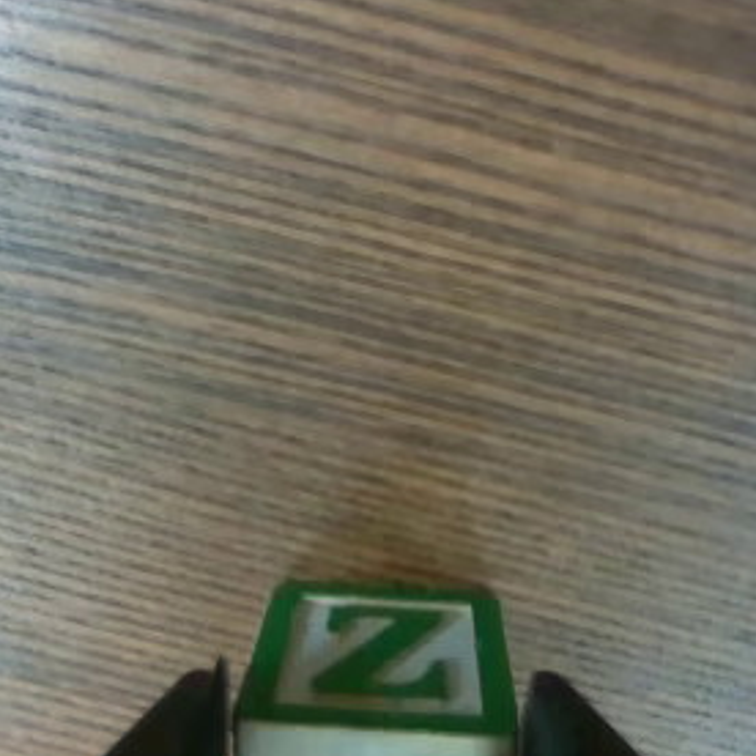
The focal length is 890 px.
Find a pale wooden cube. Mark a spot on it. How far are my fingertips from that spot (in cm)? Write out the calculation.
Where the fingertips would meet: at (373, 716), depth ≈ 9.5 cm
Pale wooden cube: at (373, 697), depth ≈ 9.4 cm
Ahead = object depth − fingertip depth = 9.4 − 9.5 = -0.1 cm
Right of the fingertips ≈ 0.0 cm
Down from the fingertips ≈ -0.2 cm
Distance = √(ahead² + right² + down²) = √((-0.1)² + 0.0² + (-0.2)²) = 0.2 cm
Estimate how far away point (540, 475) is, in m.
0.114
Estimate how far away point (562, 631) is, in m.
0.120
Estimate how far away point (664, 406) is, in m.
0.110
